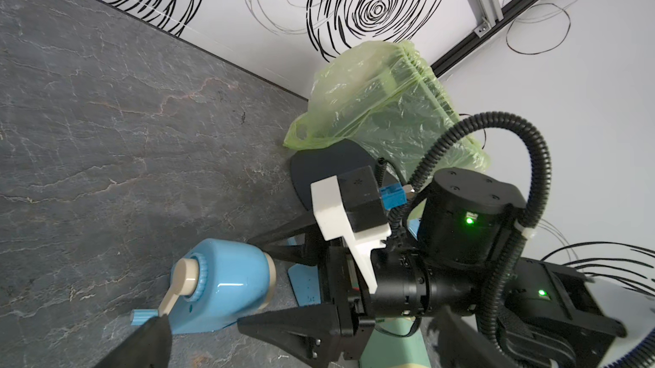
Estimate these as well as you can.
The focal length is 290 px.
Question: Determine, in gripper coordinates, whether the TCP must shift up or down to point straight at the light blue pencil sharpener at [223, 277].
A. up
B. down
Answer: B.

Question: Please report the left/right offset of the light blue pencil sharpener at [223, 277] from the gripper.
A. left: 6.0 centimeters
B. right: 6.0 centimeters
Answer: A.

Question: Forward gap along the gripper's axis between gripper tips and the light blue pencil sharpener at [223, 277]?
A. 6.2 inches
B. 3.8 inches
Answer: B.

